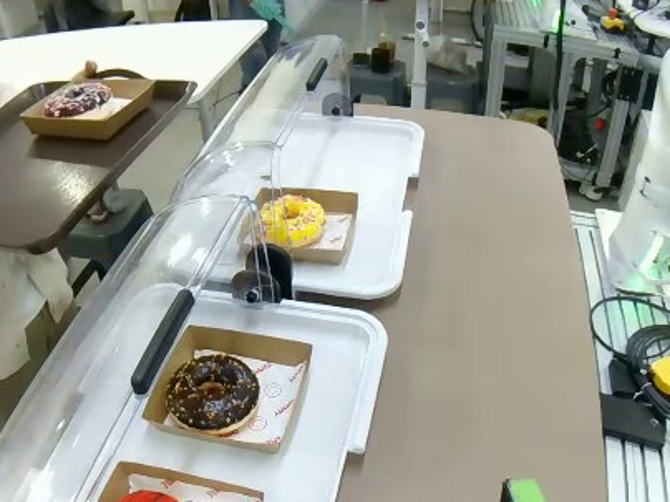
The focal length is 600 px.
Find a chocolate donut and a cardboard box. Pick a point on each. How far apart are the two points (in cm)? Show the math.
Chocolate donut: pixel (211, 396), depth ≈ 58.4 cm
Cardboard box: pixel (281, 352), depth ≈ 63.5 cm
Difference in the image plane ≈ 8.0 cm
Depth difference = 63.5 - 58.4 = 5.1 cm
Distance = √(difference in the image plane² + depth difference²) = √(8.0² + 5.1²) = 9.5 cm
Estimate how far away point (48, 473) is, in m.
0.378
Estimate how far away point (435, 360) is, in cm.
64.2
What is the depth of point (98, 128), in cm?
58.9
